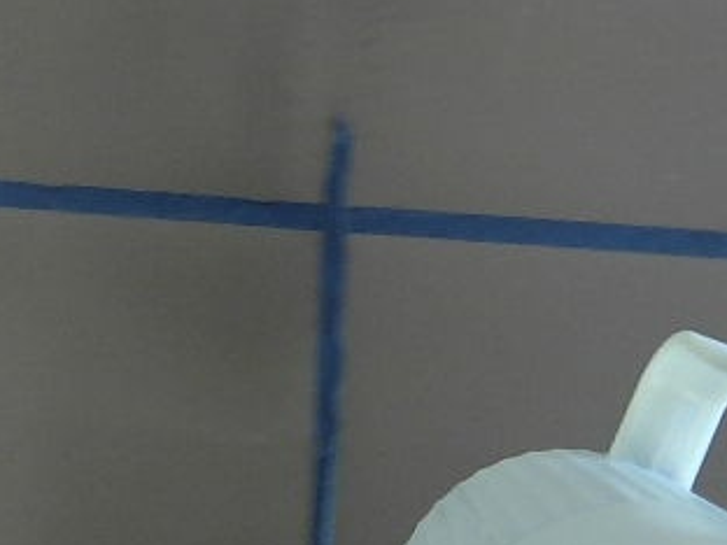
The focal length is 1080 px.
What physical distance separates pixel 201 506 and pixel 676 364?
203 mm

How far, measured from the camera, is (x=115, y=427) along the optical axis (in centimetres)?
38.9

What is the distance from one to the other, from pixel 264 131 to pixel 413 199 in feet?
0.197

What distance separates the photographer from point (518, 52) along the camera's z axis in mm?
403

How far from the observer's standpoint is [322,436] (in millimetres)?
391

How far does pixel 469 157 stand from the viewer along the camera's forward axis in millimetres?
400

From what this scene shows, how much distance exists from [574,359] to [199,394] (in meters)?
0.137

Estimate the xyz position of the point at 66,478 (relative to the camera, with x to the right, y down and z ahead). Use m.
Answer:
(-0.106, 0.074, 0.387)

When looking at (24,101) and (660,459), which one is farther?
(24,101)

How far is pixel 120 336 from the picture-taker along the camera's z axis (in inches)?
15.36

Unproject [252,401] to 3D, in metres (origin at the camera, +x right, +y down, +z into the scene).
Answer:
(-0.040, 0.047, 0.391)

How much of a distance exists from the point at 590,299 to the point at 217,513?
0.156m

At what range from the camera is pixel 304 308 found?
394 millimetres

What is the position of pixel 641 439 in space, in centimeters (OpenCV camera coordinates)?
(6.2, 3.7, 24.1)

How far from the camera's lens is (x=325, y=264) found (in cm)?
39.5

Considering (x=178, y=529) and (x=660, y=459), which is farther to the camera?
(x=178, y=529)

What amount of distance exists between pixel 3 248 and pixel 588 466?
0.243m

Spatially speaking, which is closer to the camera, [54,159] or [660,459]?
[660,459]

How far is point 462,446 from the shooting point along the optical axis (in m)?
0.394

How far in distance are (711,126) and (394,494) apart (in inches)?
7.08

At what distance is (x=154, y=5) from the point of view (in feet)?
1.302
